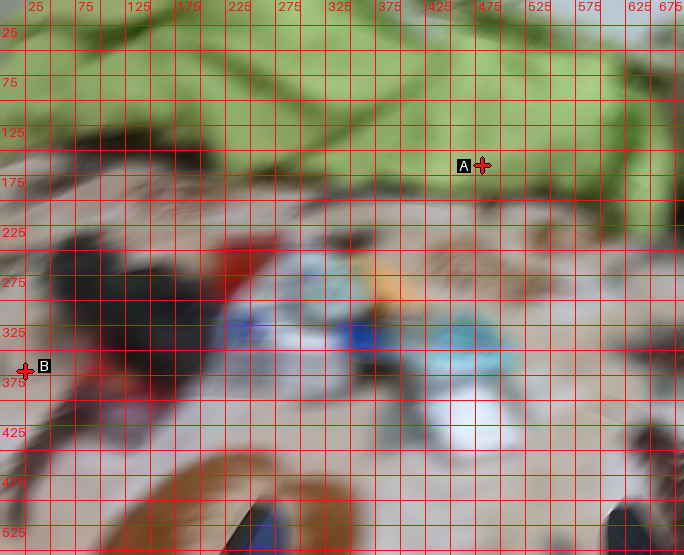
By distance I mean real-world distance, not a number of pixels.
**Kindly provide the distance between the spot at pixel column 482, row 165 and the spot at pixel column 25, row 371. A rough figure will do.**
23 inches

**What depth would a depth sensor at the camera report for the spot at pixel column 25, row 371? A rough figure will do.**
12 inches

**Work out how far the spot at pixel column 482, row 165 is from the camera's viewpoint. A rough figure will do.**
26 inches

